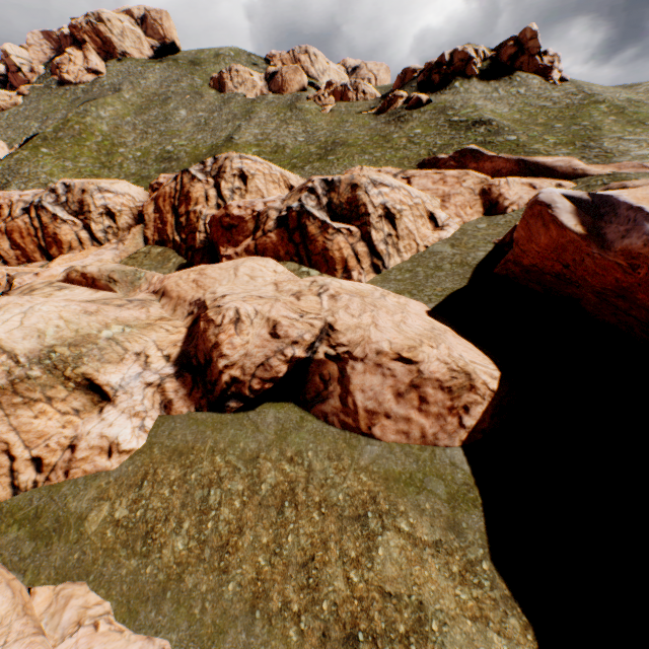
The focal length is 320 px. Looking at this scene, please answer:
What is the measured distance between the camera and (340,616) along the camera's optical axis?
9.14 meters

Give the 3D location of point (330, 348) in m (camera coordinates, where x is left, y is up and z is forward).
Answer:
(-0.25, -1.08, 14.74)

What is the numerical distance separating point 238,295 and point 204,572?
476 inches

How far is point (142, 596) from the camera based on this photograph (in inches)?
402

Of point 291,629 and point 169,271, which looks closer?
point 291,629

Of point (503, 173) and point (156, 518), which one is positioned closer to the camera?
point (156, 518)

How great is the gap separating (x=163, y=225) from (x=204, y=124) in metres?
46.7

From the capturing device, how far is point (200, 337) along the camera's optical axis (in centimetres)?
1589

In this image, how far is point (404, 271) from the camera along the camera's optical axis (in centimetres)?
2339

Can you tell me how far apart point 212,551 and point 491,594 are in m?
8.59

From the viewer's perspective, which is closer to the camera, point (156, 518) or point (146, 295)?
point (156, 518)

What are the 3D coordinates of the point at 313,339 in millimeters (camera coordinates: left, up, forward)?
(489, -675, 14906)

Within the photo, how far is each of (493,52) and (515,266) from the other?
6619 centimetres

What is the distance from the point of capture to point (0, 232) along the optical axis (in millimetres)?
34281

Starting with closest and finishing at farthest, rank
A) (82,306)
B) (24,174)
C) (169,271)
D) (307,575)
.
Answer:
(307,575) < (82,306) < (169,271) < (24,174)

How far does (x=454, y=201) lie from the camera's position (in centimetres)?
2798

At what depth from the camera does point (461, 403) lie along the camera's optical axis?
41.7ft

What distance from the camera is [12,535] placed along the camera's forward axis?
12414 millimetres

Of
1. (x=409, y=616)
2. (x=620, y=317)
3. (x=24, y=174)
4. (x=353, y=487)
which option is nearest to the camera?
(x=409, y=616)

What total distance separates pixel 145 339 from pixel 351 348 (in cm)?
1083

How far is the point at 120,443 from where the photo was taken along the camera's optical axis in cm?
1433

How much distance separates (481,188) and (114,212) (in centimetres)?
3776

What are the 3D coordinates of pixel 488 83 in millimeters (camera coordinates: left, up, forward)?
(-28483, 41887, 56438)
